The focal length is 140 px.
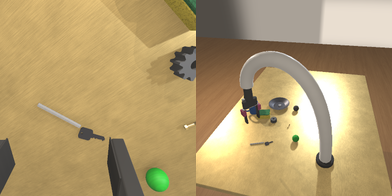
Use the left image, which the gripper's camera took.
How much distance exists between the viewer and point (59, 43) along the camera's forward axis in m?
0.184

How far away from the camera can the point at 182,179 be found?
0.316 metres

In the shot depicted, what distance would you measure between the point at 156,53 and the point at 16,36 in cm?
18.6

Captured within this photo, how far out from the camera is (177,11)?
0.172 metres

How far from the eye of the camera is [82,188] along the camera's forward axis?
312mm

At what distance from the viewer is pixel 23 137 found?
244 millimetres

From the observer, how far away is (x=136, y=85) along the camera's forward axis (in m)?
0.218

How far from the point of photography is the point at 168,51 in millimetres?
200

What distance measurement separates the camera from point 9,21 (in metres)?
0.168

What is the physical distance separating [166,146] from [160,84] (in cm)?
12.5

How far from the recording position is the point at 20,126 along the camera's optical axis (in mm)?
234

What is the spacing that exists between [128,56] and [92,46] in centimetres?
5.1

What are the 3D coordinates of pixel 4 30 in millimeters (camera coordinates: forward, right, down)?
(172, -118, -85)

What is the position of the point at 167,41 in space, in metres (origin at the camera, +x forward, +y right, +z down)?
(0.194, 0.090, -0.074)

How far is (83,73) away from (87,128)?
0.312 ft

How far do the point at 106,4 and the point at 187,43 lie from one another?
0.116 meters

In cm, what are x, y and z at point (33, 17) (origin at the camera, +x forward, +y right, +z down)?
(16.9, -7.9, -9.8)
